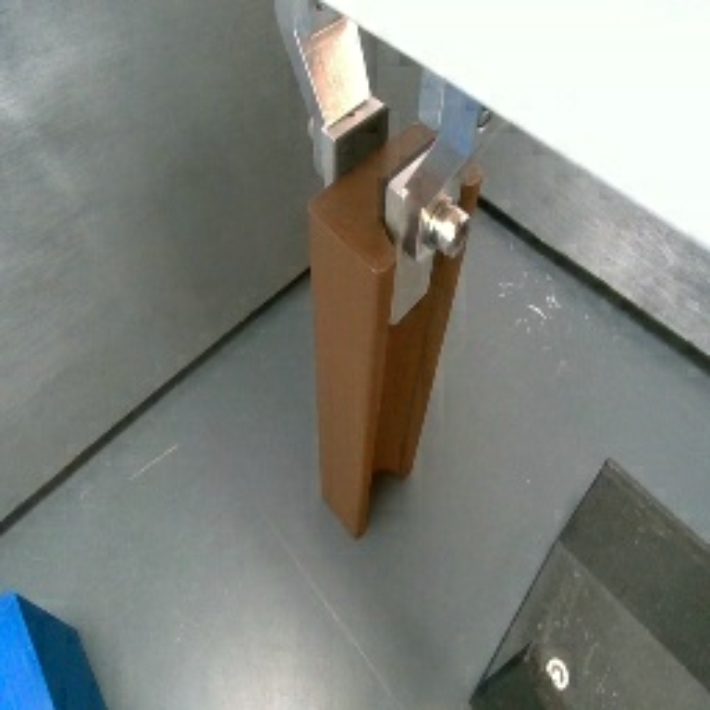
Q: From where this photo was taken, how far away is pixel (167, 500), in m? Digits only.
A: 0.241
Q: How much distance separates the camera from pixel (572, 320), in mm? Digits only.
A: 303
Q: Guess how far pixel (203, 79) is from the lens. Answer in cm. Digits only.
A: 27.5
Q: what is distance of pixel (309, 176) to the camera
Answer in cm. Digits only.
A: 31.5
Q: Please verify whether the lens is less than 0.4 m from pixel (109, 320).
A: yes
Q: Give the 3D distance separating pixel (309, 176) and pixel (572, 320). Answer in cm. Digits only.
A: 20.2
